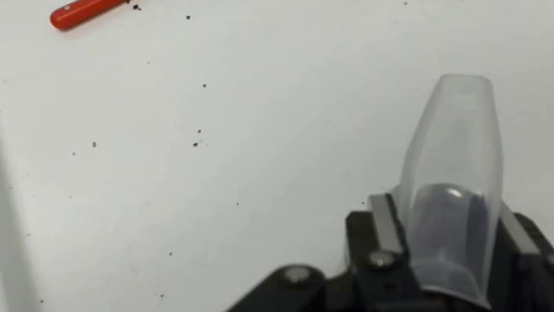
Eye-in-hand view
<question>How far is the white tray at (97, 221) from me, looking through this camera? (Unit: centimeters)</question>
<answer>37.1 cm or so.</answer>
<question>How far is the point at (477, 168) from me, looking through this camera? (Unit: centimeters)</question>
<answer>15.6 cm or so.</answer>
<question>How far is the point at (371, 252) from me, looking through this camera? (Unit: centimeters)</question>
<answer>13.4 cm or so.</answer>
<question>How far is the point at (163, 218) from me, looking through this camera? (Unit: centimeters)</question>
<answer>36.1 cm or so.</answer>
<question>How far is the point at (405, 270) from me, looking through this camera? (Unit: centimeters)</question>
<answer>12.2 cm or so.</answer>
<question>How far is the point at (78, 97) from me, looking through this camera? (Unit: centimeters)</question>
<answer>42.7 cm or so.</answer>
